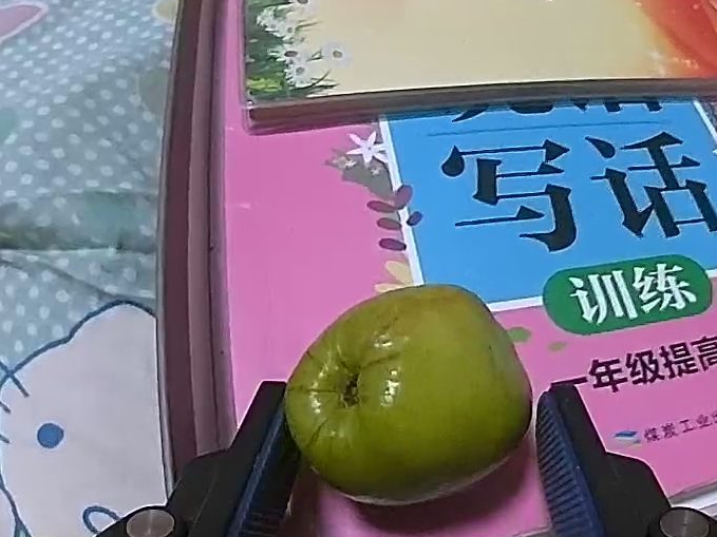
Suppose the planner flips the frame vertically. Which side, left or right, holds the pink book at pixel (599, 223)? right
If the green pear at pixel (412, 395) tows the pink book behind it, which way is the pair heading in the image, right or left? left
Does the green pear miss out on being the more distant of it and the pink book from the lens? yes
